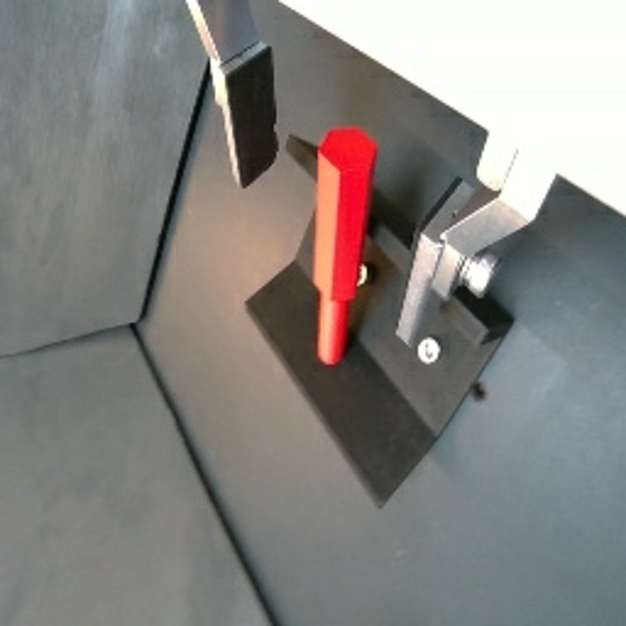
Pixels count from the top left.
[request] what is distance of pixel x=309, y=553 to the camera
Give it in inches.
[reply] 10.3 in
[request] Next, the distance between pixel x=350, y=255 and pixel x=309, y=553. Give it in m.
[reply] 0.176 m
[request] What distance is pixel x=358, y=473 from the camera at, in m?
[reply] 0.190 m
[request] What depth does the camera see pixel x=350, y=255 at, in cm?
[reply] 16.2 cm
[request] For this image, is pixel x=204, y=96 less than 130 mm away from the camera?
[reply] no
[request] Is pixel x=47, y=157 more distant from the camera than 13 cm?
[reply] yes
